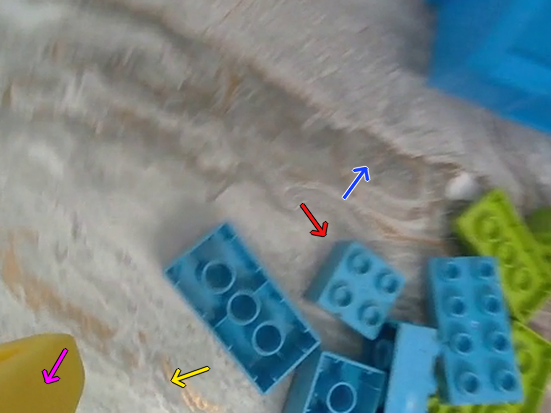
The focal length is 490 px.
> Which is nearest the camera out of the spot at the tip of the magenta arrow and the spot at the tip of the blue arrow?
spot at the tip of the magenta arrow
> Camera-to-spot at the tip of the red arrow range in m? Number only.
0.23
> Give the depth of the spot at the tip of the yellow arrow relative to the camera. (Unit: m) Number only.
0.21
